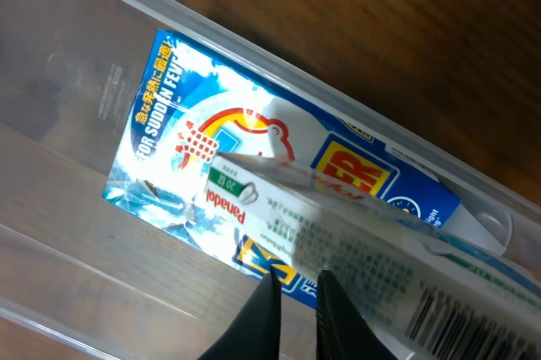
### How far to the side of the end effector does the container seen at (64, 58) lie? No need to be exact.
Approximately 5 inches left.

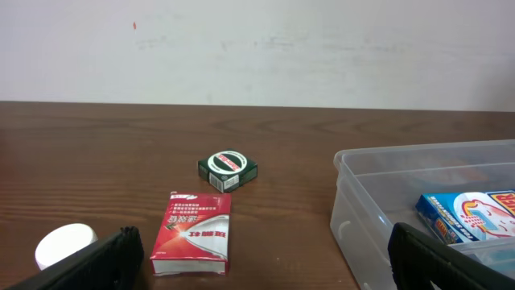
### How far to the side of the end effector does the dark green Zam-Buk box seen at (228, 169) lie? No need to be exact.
Approximately 2 inches left.

